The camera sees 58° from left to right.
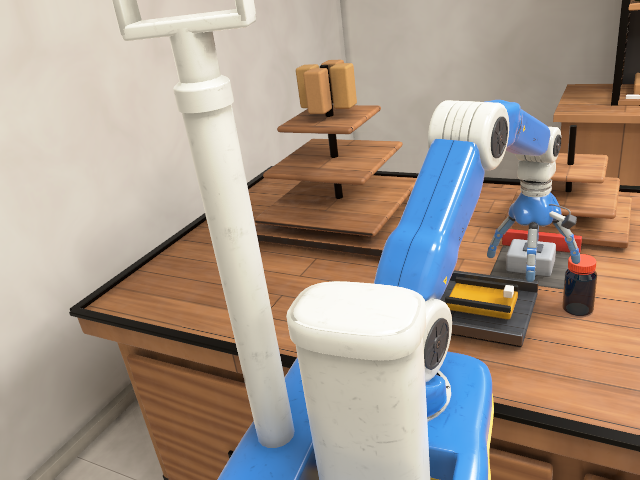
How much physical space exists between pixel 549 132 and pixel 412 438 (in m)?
0.706

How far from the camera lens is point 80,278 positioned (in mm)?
2282

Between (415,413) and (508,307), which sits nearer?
(415,413)

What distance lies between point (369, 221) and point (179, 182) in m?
1.243

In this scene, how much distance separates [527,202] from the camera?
1.179m

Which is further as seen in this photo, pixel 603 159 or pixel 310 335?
pixel 603 159

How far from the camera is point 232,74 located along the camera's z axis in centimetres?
300.7

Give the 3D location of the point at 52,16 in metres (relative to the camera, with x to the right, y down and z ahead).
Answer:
(-0.944, -0.788, 2.050)

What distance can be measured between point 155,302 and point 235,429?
1.448 feet

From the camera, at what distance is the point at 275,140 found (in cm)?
344.5

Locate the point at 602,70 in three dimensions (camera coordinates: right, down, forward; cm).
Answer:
(168.6, -101.2, 346.8)

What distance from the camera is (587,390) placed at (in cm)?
121.1

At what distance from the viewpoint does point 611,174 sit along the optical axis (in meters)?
2.884

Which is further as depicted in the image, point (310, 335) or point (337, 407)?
point (337, 407)

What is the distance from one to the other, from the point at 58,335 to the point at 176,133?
1.029 m

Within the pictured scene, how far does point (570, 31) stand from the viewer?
3.448m

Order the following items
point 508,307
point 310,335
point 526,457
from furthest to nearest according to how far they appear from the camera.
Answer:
point 508,307 → point 526,457 → point 310,335

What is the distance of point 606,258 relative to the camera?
1649 millimetres

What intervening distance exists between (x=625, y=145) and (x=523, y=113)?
7.137 ft

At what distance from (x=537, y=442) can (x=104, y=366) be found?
72.94 inches

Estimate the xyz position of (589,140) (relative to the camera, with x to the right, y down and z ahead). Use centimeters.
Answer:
(132.5, -48.9, 285.7)

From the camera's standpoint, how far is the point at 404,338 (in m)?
0.556

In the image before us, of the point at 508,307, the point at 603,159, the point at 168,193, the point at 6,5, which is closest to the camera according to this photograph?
the point at 508,307
